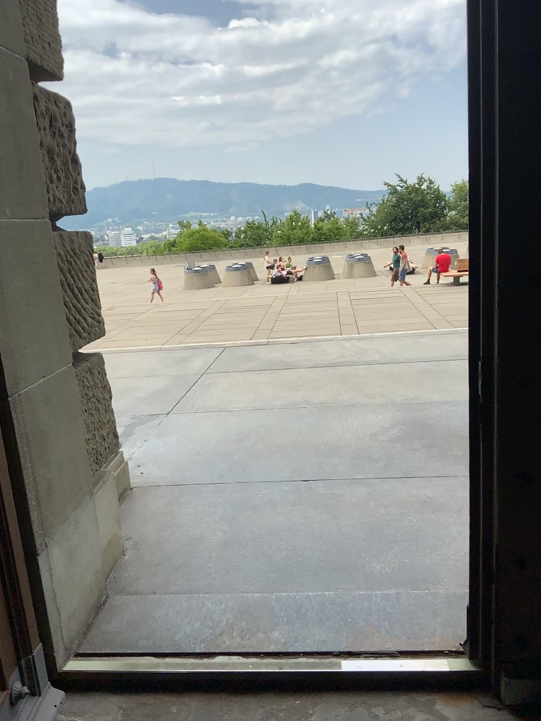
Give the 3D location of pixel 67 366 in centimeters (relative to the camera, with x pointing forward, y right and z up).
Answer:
(216, -73, -3)

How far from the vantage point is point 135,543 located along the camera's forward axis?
2.75m

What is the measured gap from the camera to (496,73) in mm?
1395

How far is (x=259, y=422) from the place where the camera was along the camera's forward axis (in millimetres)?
4438

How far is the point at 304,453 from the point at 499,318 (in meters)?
2.37

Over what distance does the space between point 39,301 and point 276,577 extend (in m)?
1.40

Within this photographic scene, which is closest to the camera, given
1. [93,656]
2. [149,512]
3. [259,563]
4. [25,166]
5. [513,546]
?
[513,546]

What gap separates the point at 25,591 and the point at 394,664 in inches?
45.3

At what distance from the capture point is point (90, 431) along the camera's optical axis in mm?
2389

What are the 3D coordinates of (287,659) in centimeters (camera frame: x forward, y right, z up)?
(195, 5, -98)

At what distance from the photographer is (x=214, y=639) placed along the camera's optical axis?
2.06 meters

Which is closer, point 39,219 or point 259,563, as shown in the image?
point 39,219

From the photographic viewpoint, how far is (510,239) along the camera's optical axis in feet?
4.82

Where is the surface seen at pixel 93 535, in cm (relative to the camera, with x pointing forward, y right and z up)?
(234, -70, -69)

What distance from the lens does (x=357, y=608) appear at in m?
2.18

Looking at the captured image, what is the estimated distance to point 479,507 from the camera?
169 cm

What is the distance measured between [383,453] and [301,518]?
0.93 meters

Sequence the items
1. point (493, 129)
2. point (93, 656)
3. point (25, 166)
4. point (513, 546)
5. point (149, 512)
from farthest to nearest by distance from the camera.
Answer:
point (149, 512)
point (93, 656)
point (25, 166)
point (513, 546)
point (493, 129)

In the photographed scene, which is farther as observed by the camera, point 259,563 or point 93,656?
point 259,563

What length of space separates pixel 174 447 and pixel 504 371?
2.78m

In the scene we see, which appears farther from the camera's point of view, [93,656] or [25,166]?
[93,656]

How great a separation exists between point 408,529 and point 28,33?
2.45 m

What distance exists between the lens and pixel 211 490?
3.29 meters
